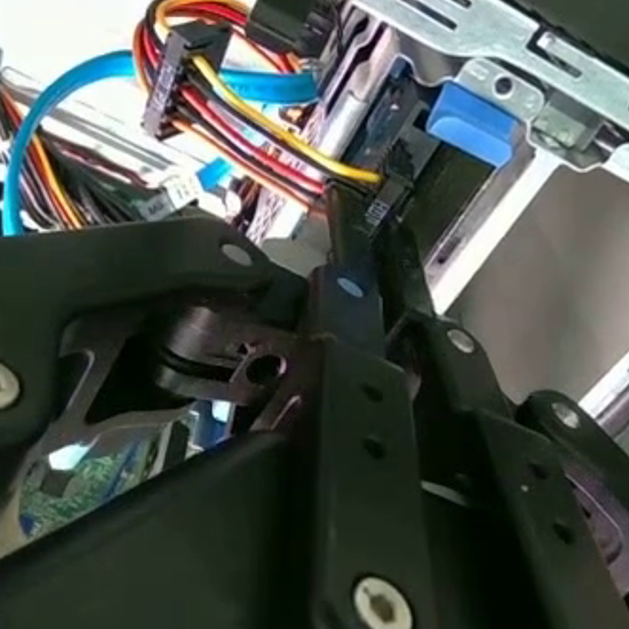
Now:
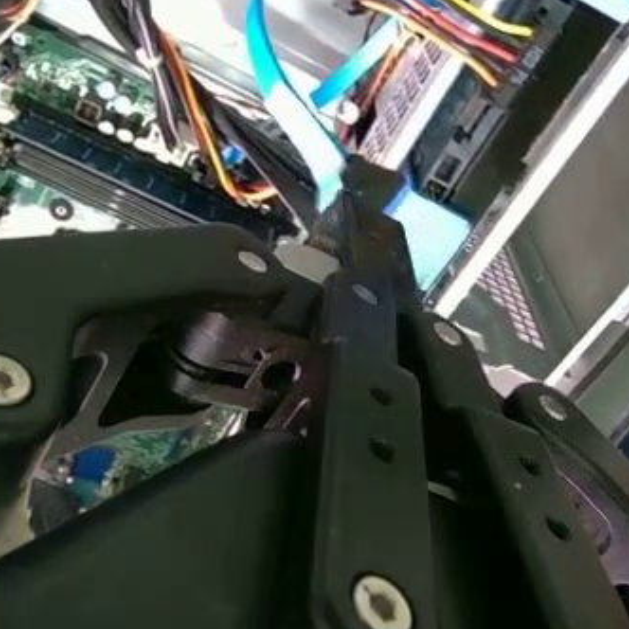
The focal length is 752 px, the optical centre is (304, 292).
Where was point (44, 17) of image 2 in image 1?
out of view
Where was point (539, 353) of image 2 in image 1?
hidden
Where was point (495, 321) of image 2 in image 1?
hidden
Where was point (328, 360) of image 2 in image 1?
on the gripper
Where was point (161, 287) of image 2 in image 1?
on the gripper
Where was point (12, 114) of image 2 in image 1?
out of view
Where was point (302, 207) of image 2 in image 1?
hidden
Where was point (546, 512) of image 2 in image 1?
on the gripper
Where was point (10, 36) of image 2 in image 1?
out of view
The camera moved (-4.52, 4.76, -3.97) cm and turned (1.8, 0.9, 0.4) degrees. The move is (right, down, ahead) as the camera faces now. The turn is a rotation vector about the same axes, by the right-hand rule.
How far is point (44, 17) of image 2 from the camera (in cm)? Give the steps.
Same point in image 1: out of view, so can't triangulate
Depth: about 33.9 cm
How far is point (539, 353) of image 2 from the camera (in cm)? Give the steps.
Same point in image 1: hidden, so can't triangulate
Depth: about 26.9 cm
